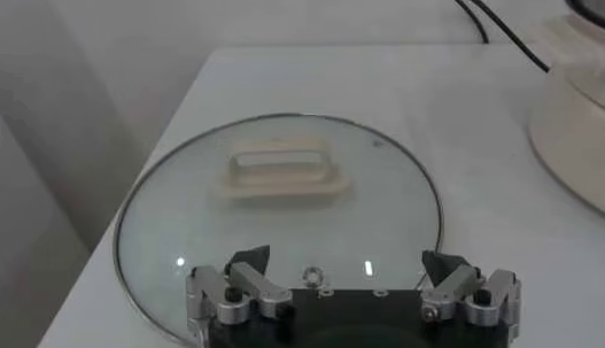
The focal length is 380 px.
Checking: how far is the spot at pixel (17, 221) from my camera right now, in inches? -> About 23.3 inches.
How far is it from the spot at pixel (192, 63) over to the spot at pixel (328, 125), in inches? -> About 13.2 inches.
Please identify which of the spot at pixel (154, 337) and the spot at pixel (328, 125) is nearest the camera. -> The spot at pixel (154, 337).
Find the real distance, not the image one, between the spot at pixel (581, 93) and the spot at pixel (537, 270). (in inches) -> About 6.1 inches.
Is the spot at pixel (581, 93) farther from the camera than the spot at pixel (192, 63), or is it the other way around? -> The spot at pixel (192, 63).
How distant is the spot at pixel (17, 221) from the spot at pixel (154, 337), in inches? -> About 18.5 inches.
